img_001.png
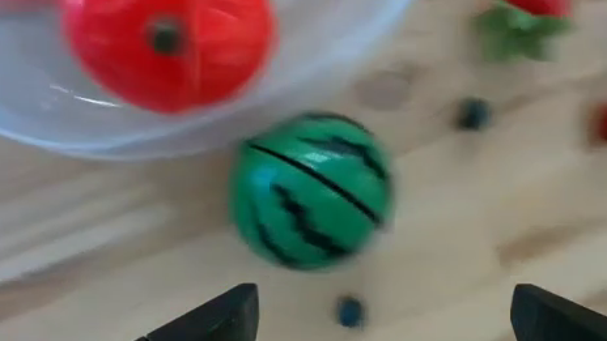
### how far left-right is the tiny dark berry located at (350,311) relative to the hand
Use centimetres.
Something like 1.4 centimeters left.

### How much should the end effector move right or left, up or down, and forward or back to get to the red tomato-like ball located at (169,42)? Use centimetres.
The red tomato-like ball located at (169,42) is 6.8 centimeters left, 6.6 centimeters up and 4.5 centimeters forward.

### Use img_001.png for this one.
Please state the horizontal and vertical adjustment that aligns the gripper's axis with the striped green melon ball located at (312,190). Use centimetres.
Just 2.7 centimeters left and 1.7 centimeters up.

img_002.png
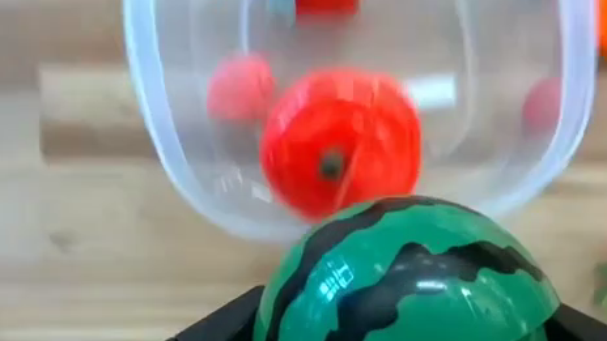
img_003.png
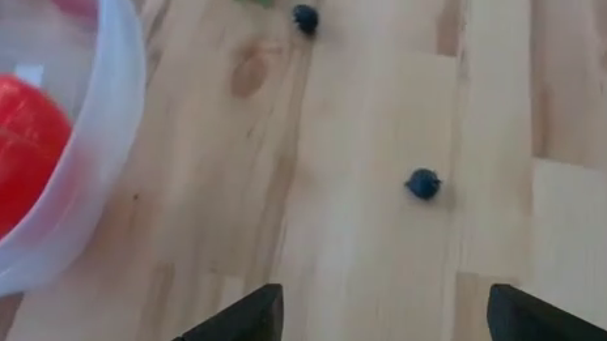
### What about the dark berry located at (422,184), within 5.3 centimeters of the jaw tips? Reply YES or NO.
NO

